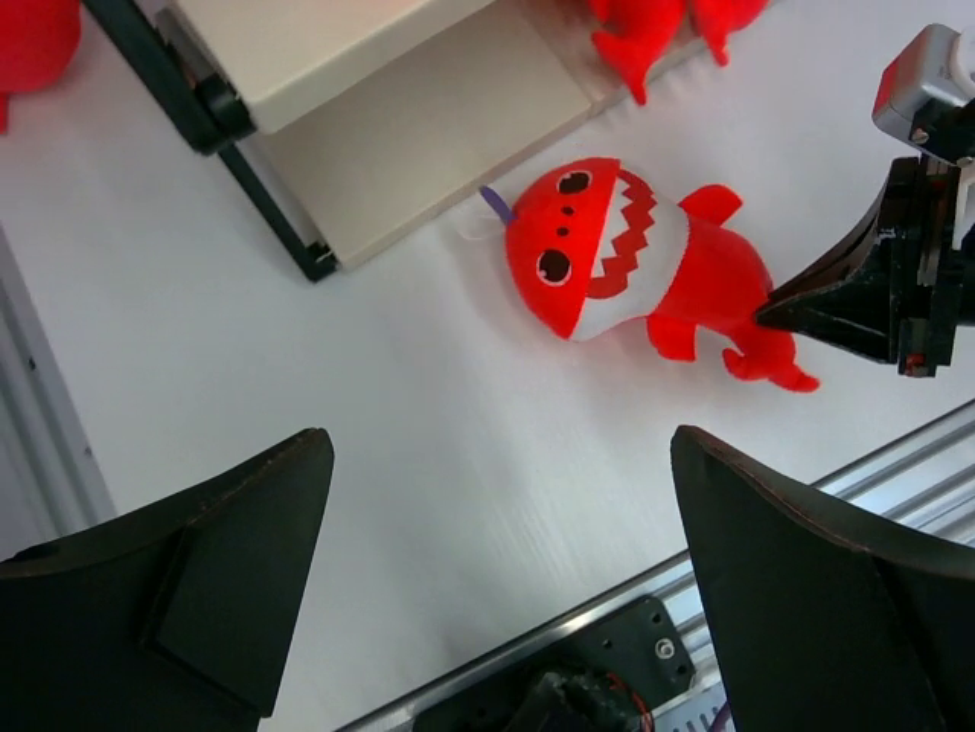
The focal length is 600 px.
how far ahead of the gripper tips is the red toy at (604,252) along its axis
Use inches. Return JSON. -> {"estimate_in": 7.8}
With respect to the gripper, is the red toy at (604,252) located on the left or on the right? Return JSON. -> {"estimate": "right"}
